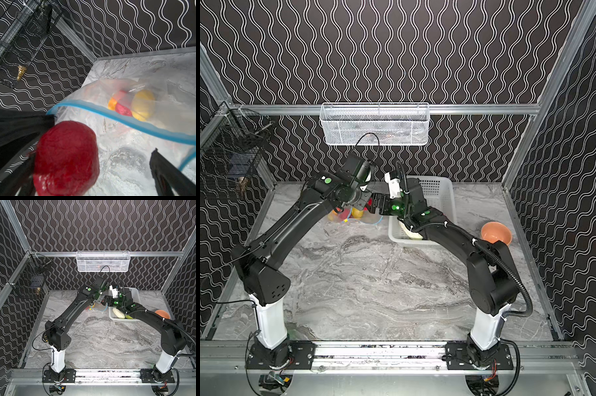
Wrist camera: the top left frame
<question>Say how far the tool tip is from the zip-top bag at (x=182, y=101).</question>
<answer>Close to 11.3 inches.</answer>
